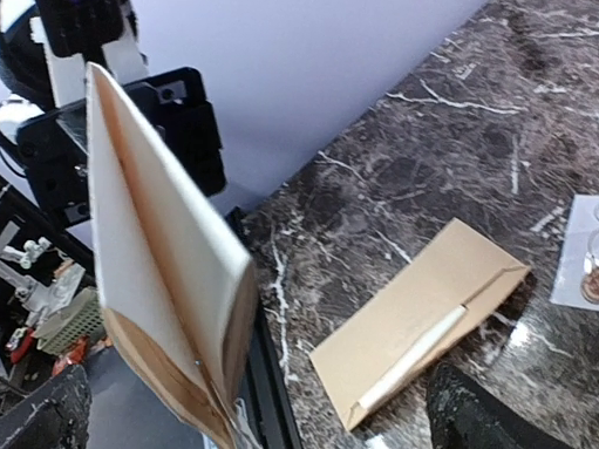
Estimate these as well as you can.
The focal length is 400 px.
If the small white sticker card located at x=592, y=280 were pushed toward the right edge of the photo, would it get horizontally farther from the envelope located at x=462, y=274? yes
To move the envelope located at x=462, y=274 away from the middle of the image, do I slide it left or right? right
